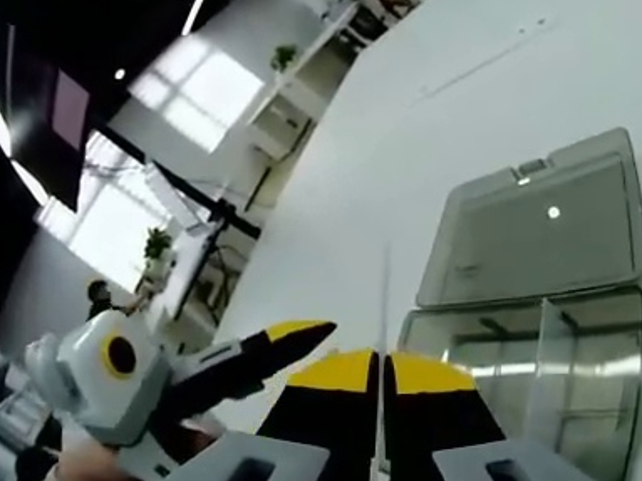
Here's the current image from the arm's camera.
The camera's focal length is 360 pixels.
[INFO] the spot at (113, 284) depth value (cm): 401
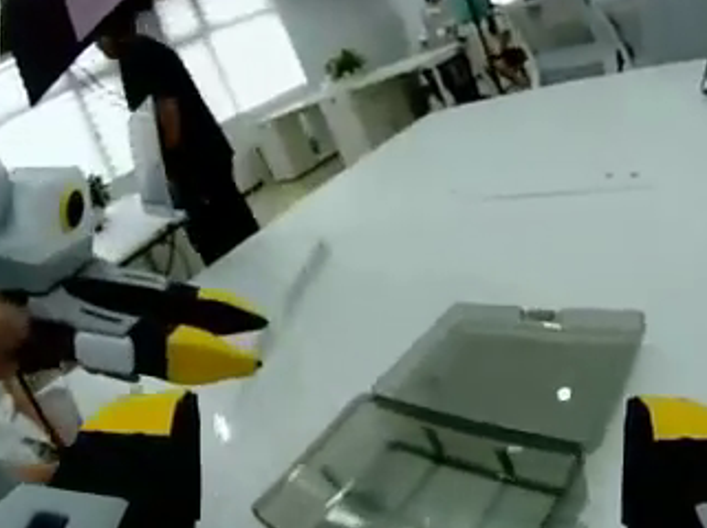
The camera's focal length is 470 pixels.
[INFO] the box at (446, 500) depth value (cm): 26
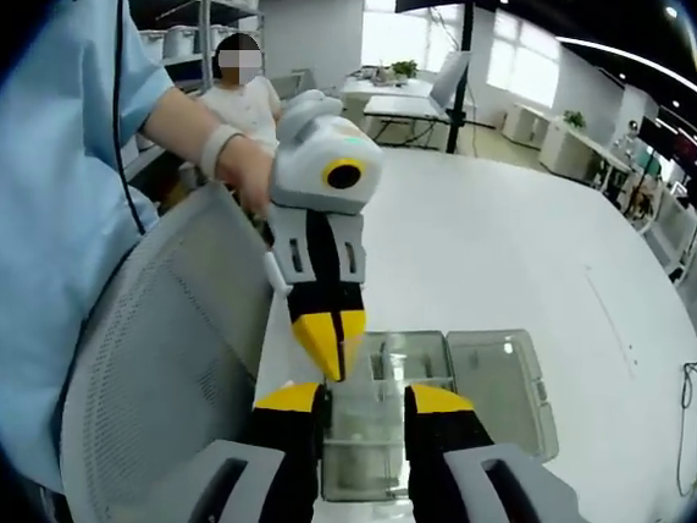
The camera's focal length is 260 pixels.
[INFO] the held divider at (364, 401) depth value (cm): 24
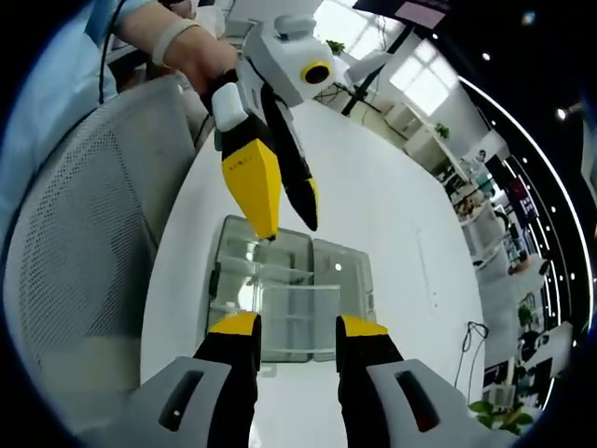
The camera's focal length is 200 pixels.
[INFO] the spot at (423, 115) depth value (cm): 366
